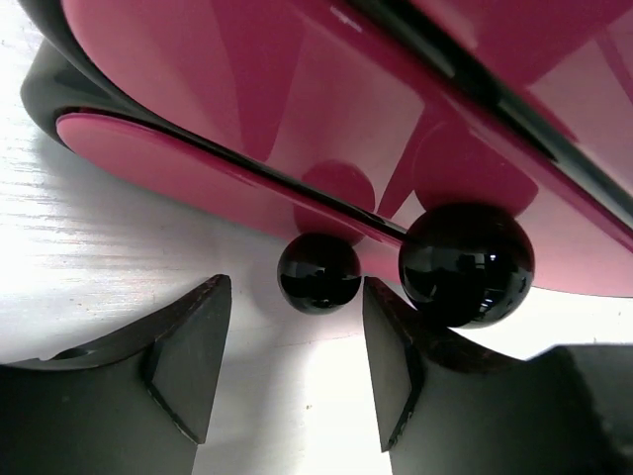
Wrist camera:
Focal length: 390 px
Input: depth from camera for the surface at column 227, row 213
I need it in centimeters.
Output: About 13.7 cm
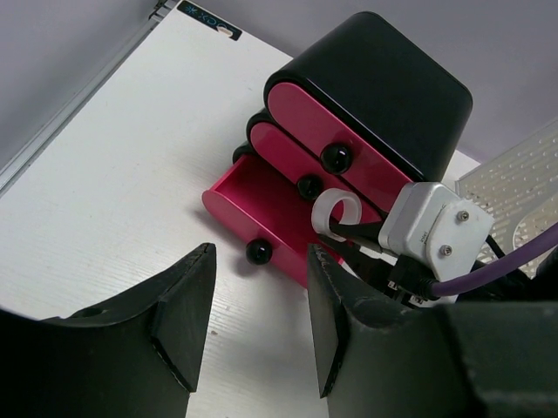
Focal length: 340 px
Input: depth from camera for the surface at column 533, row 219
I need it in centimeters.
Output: About 53.1 cm
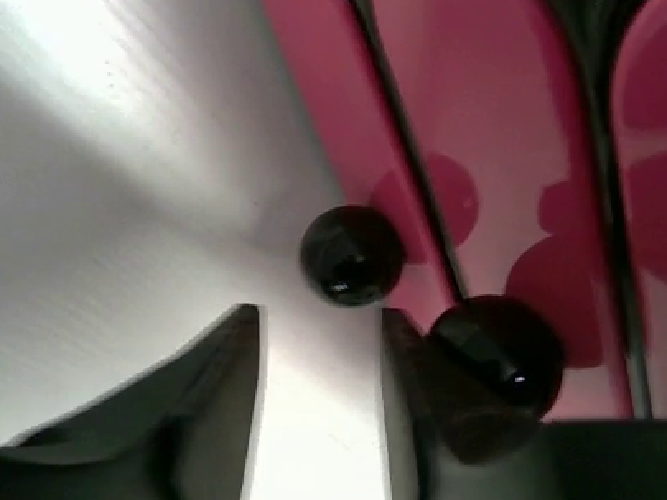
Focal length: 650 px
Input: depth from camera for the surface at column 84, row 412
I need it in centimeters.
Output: About 8.7 cm
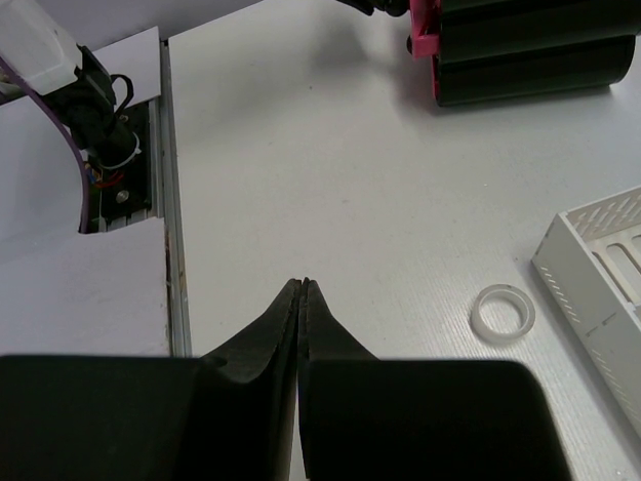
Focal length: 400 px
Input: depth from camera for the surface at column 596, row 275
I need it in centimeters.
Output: About 28.7 cm
